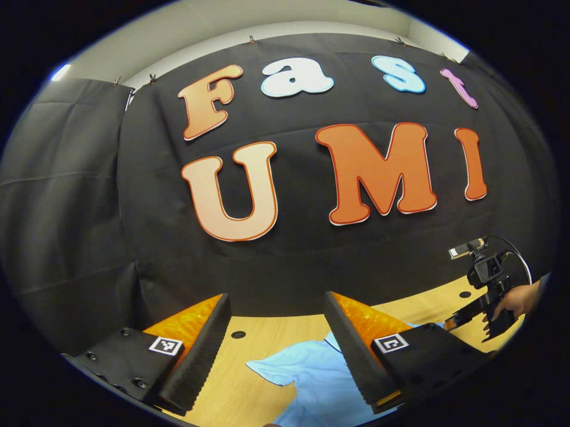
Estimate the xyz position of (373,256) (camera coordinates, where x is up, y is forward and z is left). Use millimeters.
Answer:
(-151, 538, -281)

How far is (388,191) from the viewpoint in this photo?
490 millimetres

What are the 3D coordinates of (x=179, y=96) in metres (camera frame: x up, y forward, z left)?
(0.573, 0.565, 0.436)

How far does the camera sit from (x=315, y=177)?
521mm

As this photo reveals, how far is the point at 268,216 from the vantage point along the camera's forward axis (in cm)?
55.2

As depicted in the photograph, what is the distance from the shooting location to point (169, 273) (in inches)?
23.79

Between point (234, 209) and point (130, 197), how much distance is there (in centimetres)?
51.1

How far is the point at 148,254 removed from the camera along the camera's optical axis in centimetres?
60.6

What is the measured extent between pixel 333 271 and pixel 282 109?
598mm

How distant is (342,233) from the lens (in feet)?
1.755

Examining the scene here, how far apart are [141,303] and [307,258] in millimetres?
757

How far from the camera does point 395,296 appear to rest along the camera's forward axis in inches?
21.52

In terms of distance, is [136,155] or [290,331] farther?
[136,155]

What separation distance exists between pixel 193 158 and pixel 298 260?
0.526 meters

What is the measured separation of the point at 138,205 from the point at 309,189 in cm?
67.2

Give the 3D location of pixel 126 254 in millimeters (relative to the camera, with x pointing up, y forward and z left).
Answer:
(-196, 592, 687)

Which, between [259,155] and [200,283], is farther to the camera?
[200,283]

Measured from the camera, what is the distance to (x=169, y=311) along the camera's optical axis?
1.969ft

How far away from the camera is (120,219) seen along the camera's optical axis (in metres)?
0.610

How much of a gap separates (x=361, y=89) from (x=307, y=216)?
20.28 inches
